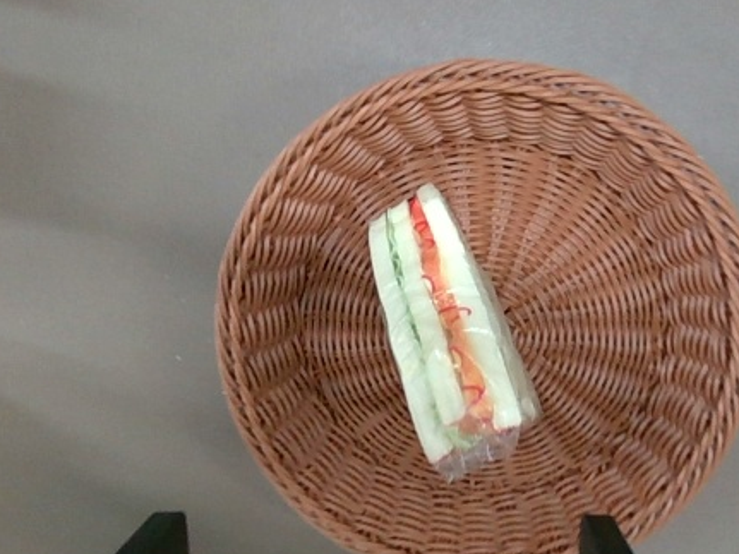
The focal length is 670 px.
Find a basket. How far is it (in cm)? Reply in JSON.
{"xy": [640, 232], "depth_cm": 38.6}
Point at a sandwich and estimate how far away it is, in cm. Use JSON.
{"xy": [446, 326], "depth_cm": 31.1}
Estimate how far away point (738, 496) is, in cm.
43.1
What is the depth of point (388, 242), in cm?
35.2
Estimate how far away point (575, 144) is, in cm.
36.5
